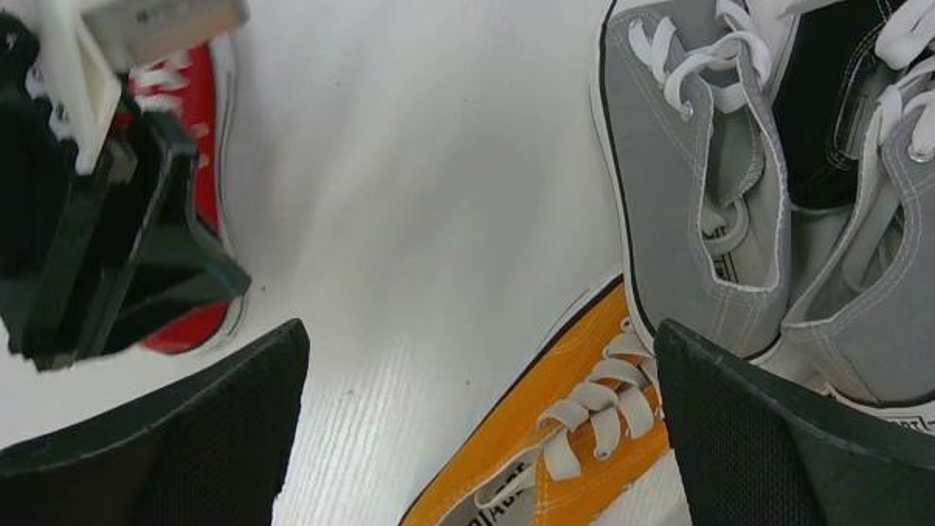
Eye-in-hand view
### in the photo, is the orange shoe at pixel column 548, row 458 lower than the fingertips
Yes.

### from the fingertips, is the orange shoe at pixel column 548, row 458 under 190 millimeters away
Yes.

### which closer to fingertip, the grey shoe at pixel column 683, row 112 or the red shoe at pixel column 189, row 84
grey shoe

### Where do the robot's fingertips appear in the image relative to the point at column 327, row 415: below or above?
Above.

